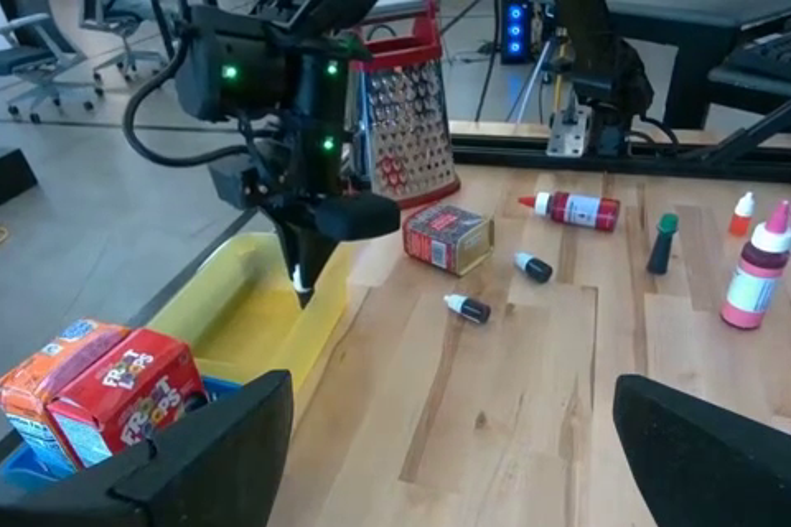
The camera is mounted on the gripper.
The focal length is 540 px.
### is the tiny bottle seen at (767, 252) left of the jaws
no

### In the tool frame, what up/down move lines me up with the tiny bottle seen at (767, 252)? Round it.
down 4 cm

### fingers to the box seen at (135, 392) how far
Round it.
~26 cm

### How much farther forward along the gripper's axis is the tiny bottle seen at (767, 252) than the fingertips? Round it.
~28 cm

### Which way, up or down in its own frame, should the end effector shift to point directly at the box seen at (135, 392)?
down

